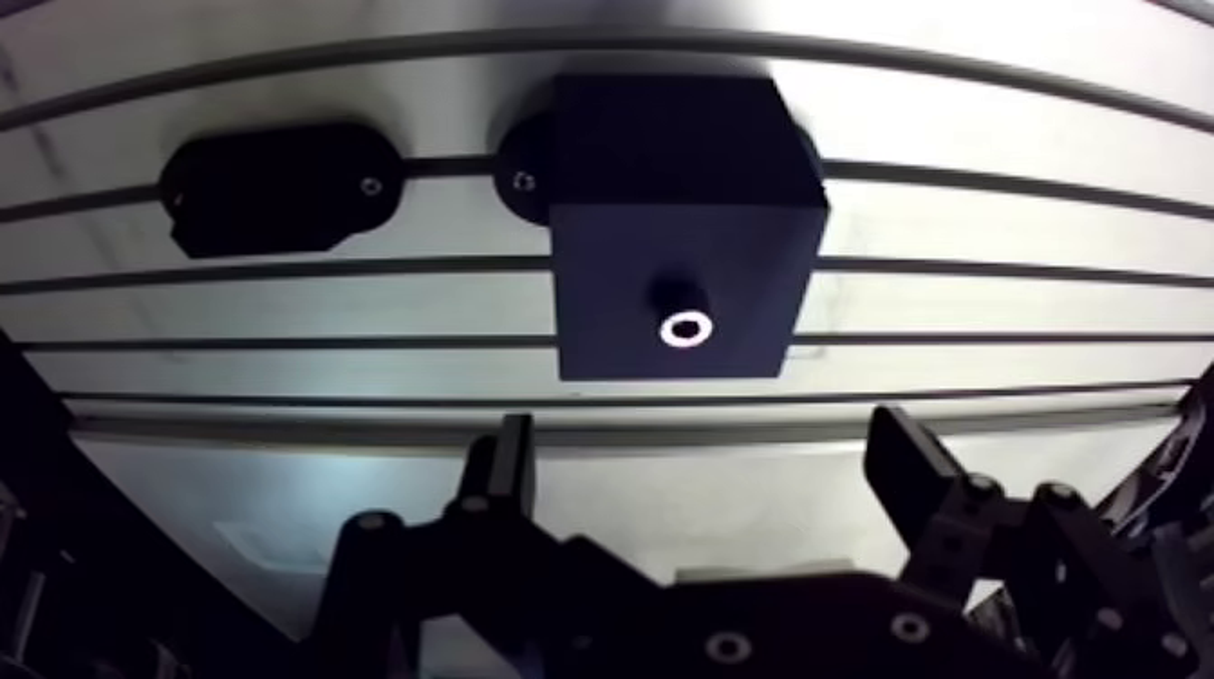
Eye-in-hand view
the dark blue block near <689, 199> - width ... 0.072 meters
